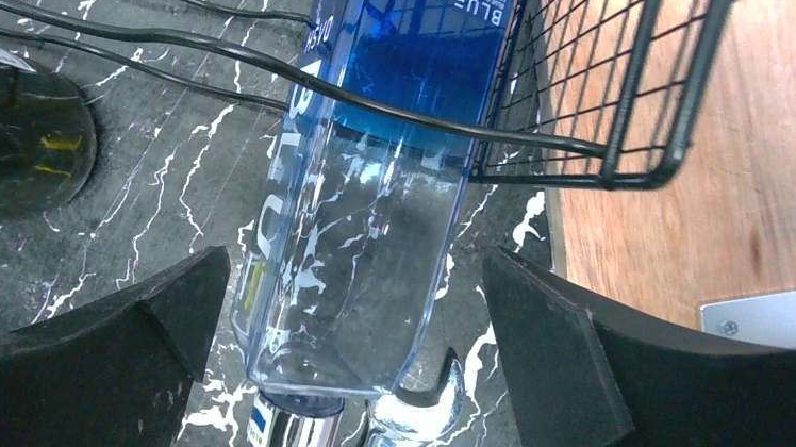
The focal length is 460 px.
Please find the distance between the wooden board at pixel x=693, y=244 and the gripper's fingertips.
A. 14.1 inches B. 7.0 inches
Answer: B.
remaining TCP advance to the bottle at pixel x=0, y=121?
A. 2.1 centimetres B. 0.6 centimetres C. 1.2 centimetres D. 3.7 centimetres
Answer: D.
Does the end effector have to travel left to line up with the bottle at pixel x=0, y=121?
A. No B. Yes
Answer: B.
